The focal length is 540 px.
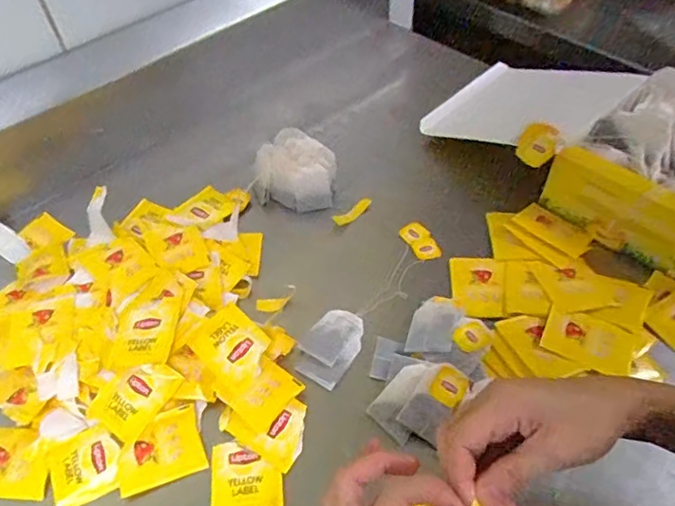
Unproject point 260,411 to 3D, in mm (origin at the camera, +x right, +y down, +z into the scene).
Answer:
(-67, 136, 462)

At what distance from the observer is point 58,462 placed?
438 millimetres

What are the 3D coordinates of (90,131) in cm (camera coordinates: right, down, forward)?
(-31.9, -15.7, 66.8)

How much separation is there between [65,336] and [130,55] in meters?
0.38

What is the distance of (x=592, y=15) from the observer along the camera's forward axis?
3.525 ft

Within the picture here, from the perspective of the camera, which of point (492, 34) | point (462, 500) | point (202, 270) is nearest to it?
point (462, 500)

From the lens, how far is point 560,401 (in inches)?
12.19

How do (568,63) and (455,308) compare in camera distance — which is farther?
(568,63)

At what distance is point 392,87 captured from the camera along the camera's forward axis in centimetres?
86.6

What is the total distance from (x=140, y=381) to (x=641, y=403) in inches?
14.75

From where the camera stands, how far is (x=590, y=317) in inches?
20.23

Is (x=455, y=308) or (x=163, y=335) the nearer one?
(x=163, y=335)

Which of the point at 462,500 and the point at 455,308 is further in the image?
the point at 455,308

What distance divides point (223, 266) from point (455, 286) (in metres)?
0.24

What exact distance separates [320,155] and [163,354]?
27.7 cm

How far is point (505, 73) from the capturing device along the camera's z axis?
75.8cm

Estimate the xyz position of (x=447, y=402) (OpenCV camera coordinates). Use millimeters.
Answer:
(90, 123, 459)

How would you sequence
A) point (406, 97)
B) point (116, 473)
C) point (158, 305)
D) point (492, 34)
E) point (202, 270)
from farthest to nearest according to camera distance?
point (492, 34), point (406, 97), point (202, 270), point (158, 305), point (116, 473)

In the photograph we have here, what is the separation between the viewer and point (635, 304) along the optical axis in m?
0.53

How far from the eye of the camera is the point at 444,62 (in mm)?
842

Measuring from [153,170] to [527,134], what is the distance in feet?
1.57

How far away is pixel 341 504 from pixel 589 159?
42.8 centimetres

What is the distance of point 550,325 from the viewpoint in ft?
1.64
